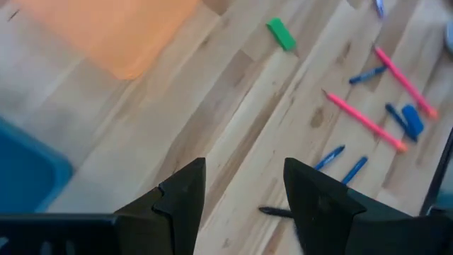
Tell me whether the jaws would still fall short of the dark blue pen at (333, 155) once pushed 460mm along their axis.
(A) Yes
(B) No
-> B
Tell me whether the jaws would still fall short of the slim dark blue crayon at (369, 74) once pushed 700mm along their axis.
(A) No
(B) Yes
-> A
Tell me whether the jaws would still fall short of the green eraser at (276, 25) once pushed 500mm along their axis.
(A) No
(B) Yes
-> A
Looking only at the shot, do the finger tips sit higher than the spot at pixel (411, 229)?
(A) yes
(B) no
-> A
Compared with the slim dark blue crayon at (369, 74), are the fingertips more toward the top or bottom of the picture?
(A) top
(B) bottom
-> B
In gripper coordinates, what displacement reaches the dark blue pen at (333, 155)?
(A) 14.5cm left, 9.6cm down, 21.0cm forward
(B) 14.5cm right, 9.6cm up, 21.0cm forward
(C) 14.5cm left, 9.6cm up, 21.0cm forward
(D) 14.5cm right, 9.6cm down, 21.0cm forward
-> D
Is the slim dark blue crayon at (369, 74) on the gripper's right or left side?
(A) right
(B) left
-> A
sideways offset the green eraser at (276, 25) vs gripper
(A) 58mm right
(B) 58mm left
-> A
